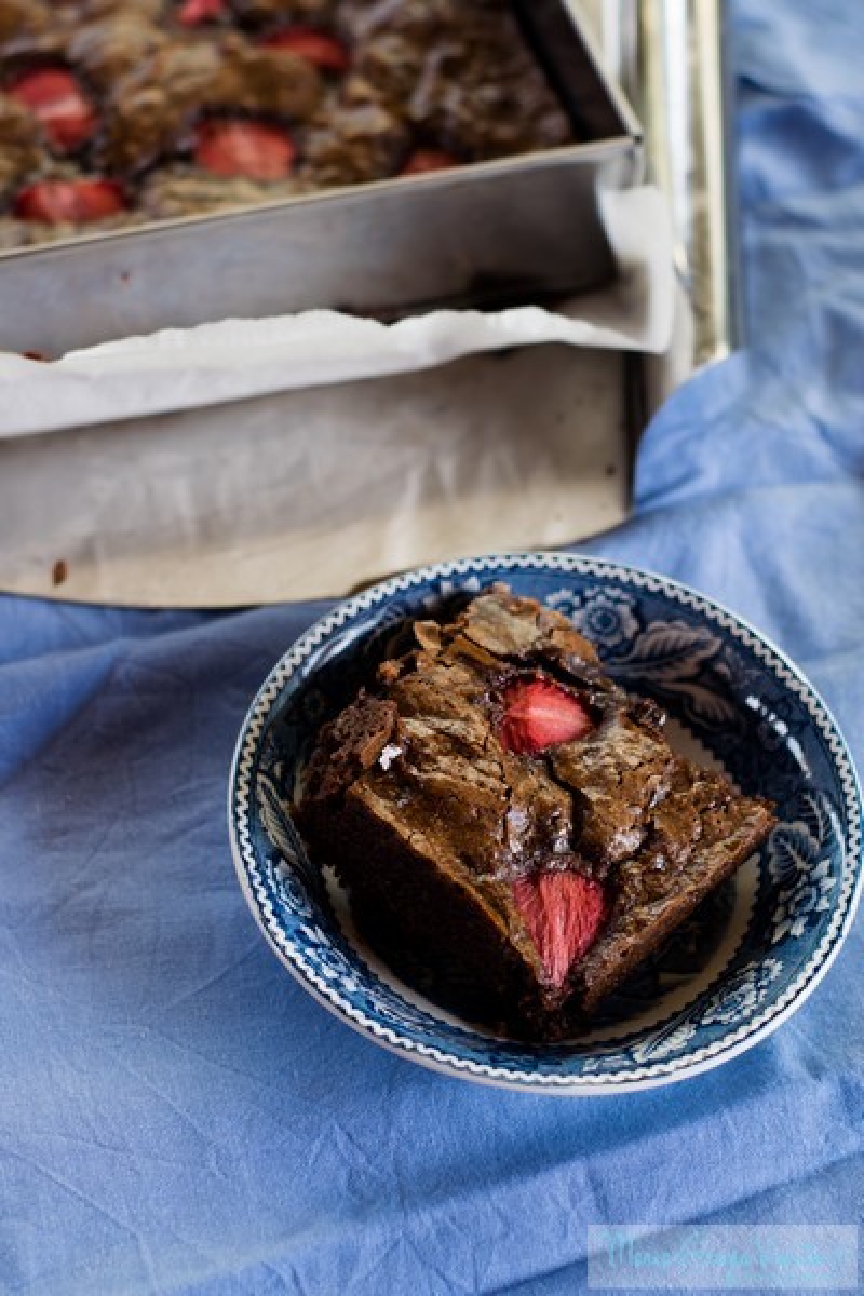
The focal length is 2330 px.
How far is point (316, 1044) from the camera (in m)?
0.458
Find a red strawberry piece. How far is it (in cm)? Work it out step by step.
Position in the image: (70, 201)
Opposite edges: (14, 204), (122, 197)
Size in pixels = sqrt((122 - 14)^2 + (204 - 197)^2) = 108 px
True size: about 2.7 cm
Depth = focal length * true size / size in pixels = 2330 * 2.7 / 108 = 58.2 cm
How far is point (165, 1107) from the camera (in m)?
0.450
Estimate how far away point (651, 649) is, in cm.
49.7
